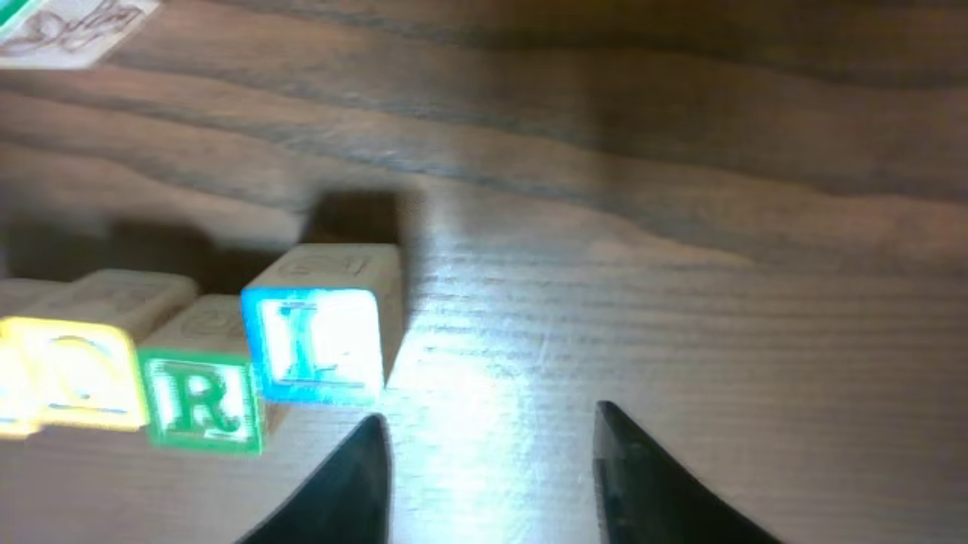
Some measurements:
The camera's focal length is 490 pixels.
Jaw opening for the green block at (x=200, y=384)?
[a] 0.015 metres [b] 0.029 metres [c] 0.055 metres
b
